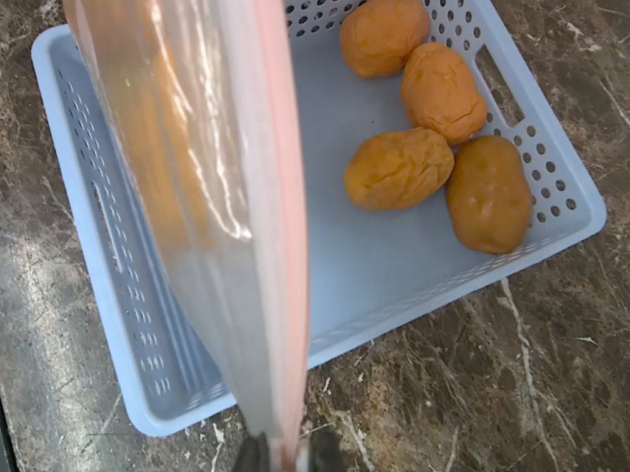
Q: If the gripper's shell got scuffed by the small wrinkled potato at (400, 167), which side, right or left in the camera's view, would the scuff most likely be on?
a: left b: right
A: b: right
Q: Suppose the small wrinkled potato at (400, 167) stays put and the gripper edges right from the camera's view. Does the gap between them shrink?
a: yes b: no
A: a: yes
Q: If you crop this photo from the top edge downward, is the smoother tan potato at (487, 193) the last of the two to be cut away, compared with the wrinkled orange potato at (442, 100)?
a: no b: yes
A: b: yes
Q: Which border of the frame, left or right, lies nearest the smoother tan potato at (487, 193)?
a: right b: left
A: a: right
